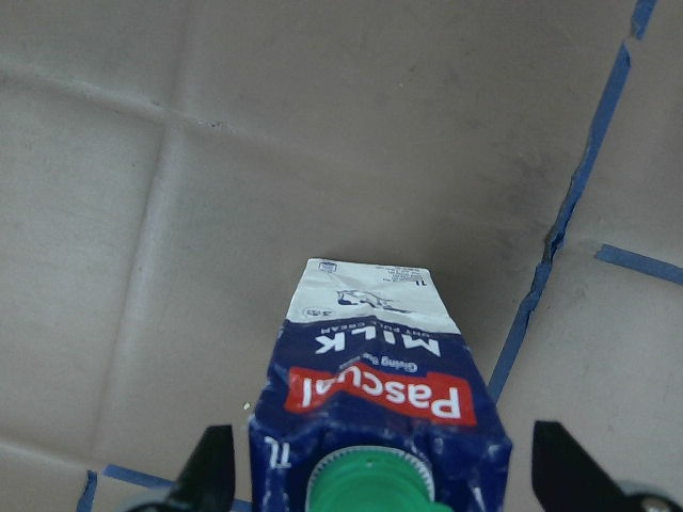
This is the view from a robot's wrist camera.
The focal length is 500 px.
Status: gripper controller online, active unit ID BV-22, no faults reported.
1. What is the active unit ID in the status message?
The active unit ID is BV-22.
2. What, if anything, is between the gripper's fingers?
A milk carton is between the gripper's two dark fingers, though it isn't clear whether they are touching it.
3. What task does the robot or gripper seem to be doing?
It seems to be picking up or putting down a carton.
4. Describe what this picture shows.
A blue and white Pascual milk carton with a green top sits between two dark gripper fingers, above a brown cardboard-like surface with strips of blue tape.
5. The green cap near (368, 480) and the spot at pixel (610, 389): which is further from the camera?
the spot at pixel (610, 389)
